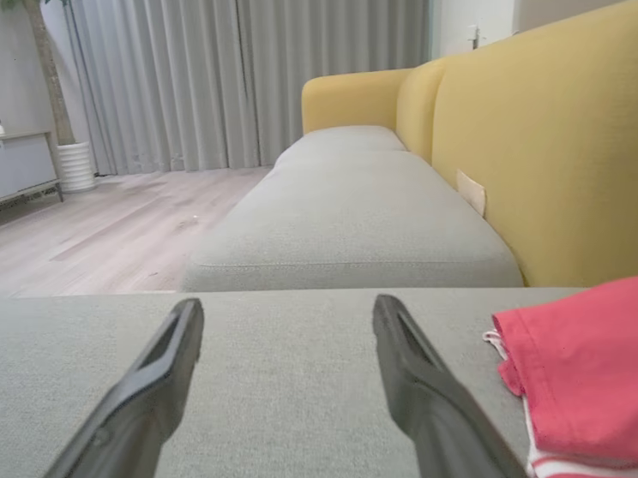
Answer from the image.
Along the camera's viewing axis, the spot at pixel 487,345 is 13.6 inches out.
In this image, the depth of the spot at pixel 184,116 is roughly 148.8 inches.
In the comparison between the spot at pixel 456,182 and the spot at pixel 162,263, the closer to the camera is the spot at pixel 456,182.
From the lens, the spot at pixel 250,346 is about 13.6 inches away.
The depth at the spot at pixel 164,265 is 63.0 inches.
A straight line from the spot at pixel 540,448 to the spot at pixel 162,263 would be 63.0 inches long.
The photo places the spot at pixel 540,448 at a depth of 8.7 inches.
